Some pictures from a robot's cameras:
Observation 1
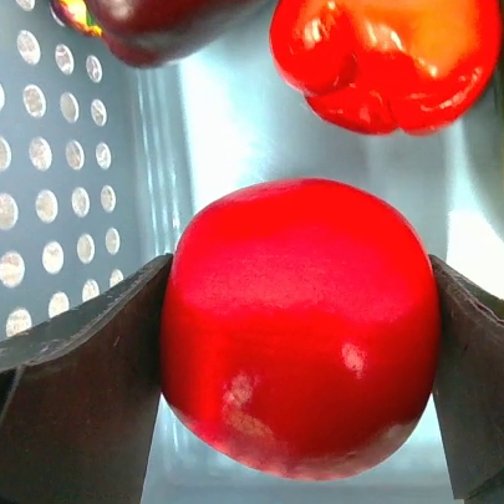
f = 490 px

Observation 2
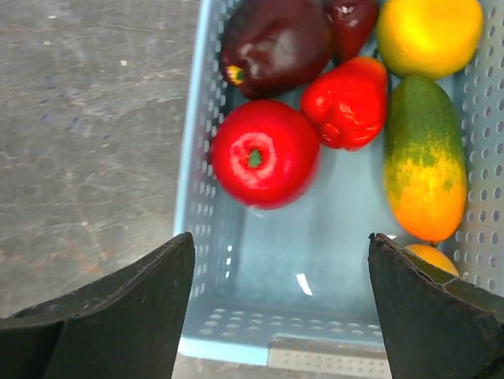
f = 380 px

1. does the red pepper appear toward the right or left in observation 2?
Right.
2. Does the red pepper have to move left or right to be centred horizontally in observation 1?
Left.
